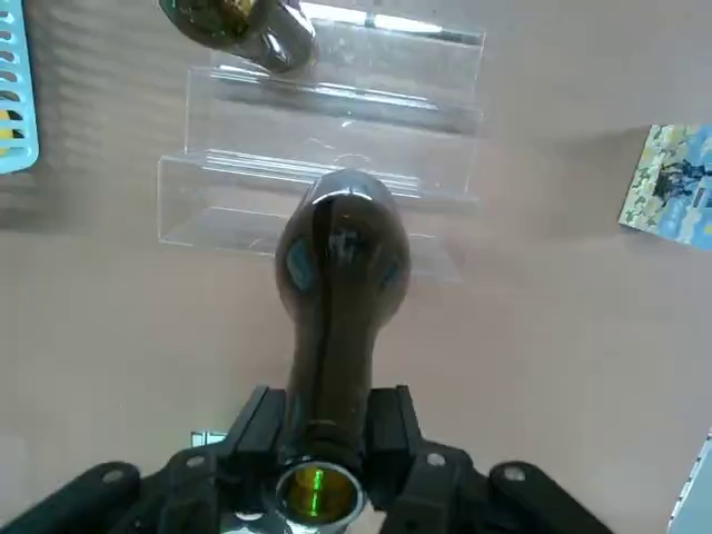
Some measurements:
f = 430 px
1. Guess how far the spot at [566, 205] is from the lens. Give it in m. Tell me briefly.
Roughly 0.536 metres.
2. Compute the depth of the spot at [639, 145] in camera coordinates. Give it in m. Tell me briefly.
The depth is 0.513 metres.
3. How far from the spot at [566, 205] is the spot at [526, 280], in m? Tell me briefly.
Roughly 0.108 metres in a straight line.
4. Which object has the greater depth, the spot at [555, 164] or the spot at [541, 458]? Tell me briefly.
The spot at [541, 458] sits farther back.
5. How much more distant from the viewpoint is the spot at [526, 280] than the spot at [491, 51], in m? Tell me briefly.
Estimated 0.087 metres.
